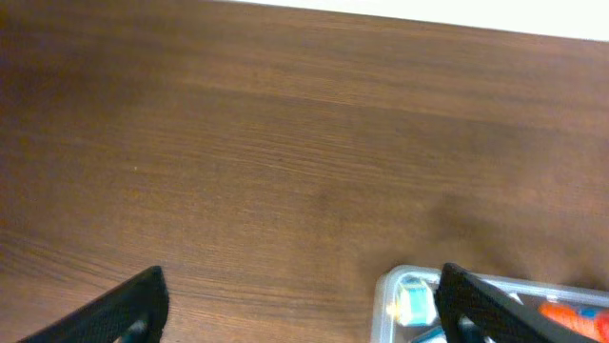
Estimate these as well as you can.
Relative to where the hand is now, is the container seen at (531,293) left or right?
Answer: Horizontally, the container seen at (531,293) is offset from the gripper to the right.
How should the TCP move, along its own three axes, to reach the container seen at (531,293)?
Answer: The fingertips will meet the container seen at (531,293) after a gripper-frame move of 0.259m to the right, 0.207m down and 0.183m forward.
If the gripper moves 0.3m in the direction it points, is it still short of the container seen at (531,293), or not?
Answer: No
